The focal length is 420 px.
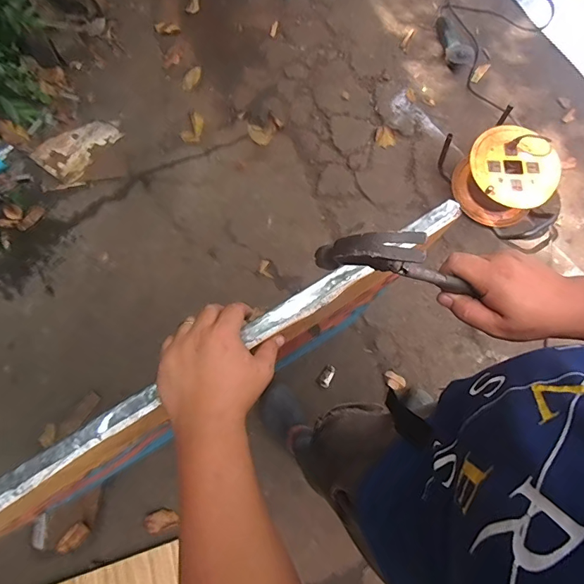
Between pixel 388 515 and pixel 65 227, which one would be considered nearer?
pixel 388 515

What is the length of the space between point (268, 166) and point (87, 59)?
3.006ft

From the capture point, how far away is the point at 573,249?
4.569 feet

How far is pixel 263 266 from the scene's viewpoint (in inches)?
57.38

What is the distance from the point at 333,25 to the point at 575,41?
101.9cm

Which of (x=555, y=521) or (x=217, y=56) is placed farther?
(x=217, y=56)

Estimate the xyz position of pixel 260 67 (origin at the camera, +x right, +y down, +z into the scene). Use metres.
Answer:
(-0.133, -0.952, 1.723)

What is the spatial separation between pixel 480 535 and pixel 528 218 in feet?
4.82

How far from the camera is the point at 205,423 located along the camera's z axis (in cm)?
37.4

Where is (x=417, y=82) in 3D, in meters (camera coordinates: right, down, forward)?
(0.507, -0.850, 1.616)

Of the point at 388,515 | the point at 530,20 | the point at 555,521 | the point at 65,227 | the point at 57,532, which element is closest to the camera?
the point at 555,521

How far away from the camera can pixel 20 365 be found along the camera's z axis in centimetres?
140.5

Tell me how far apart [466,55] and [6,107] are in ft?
5.36

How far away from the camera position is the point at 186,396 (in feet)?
1.28

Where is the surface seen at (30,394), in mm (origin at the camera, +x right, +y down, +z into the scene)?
(-818, 317, 1376)

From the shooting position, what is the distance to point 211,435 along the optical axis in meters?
0.37

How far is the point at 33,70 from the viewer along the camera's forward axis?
1.67m

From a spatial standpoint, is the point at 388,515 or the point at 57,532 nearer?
the point at 388,515

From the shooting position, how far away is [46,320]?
1.45 m

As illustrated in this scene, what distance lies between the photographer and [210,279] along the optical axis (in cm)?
147.9

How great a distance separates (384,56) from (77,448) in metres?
1.79

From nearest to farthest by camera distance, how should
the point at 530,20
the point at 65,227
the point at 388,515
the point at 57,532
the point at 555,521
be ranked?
1. the point at 555,521
2. the point at 388,515
3. the point at 57,532
4. the point at 65,227
5. the point at 530,20

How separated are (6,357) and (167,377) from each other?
1300mm
